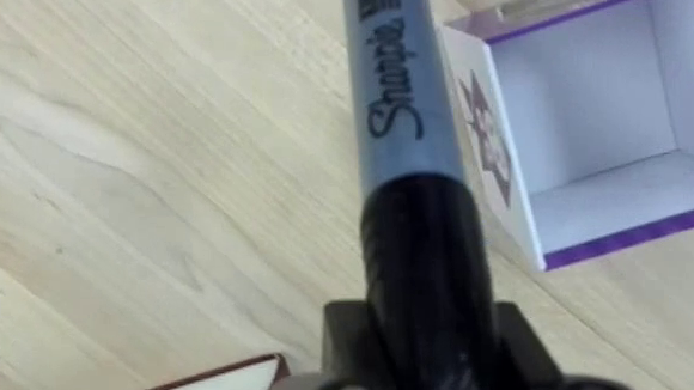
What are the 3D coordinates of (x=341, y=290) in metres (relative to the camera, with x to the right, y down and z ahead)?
(-0.003, 0.042, 0.385)

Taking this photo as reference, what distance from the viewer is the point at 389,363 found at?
0.15 m

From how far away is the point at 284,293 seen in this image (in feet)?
1.26

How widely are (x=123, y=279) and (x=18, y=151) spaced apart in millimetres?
70

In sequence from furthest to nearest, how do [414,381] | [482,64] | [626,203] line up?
1. [626,203]
2. [482,64]
3. [414,381]

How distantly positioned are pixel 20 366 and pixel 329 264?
0.487ft

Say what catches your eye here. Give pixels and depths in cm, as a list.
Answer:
- slim round marker [402,80]: 18.8 cm

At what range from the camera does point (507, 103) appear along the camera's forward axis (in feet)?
1.21

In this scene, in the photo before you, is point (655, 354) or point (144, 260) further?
point (655, 354)

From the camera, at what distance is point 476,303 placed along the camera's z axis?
15.3 cm

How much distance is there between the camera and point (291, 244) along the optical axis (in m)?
0.38

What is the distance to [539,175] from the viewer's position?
377 millimetres

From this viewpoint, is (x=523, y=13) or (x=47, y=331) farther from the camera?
(x=47, y=331)

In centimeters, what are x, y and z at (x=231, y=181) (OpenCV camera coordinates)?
(-4.9, -0.6, 37.0)

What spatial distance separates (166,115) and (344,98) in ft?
0.24

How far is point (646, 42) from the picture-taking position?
0.37 m

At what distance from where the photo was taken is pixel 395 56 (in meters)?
0.19

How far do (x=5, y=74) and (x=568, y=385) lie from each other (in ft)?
0.95
